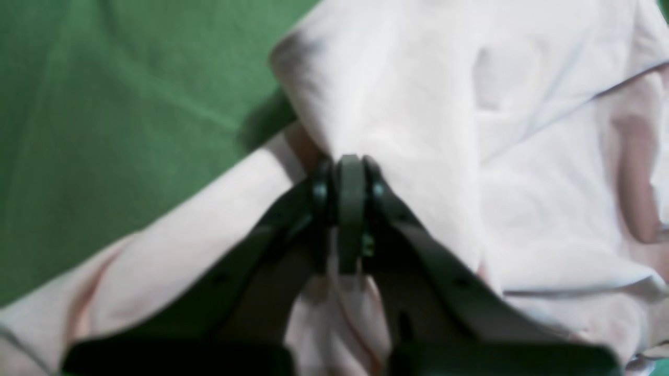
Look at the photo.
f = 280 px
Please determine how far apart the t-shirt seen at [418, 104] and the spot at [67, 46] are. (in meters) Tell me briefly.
The straight-line distance between the t-shirt seen at [418, 104] and the spot at [67, 46] is 0.143m.

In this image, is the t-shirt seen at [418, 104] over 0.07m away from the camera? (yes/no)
yes

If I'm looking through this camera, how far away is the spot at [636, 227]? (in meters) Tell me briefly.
The distance between the lens and the spot at [636, 227] is 0.231m.

